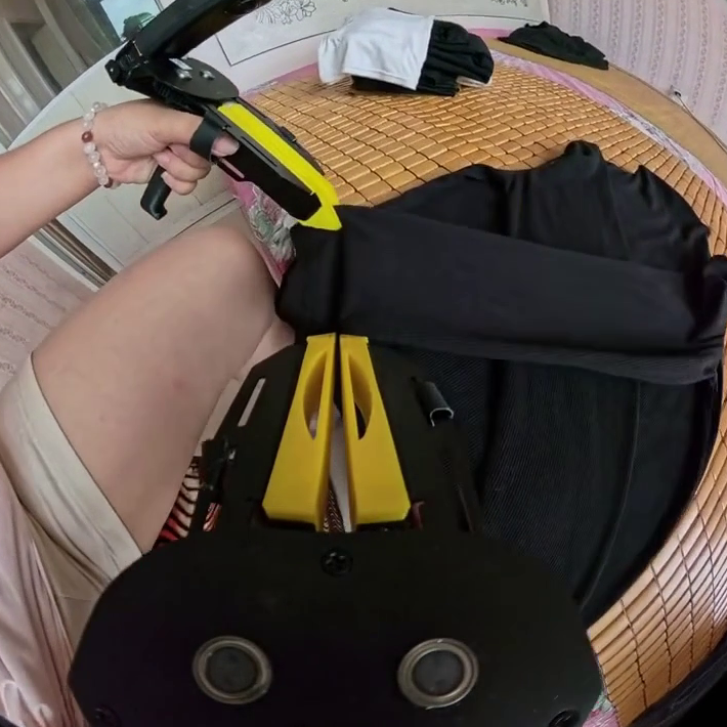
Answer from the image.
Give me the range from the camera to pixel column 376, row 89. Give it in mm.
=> about 496 mm
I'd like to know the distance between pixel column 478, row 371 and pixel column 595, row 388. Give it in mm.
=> about 120 mm
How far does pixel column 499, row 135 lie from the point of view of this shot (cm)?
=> about 40 cm
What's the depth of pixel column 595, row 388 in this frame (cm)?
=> about 22 cm
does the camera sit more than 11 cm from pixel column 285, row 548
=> no
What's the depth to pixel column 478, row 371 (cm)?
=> about 25 cm
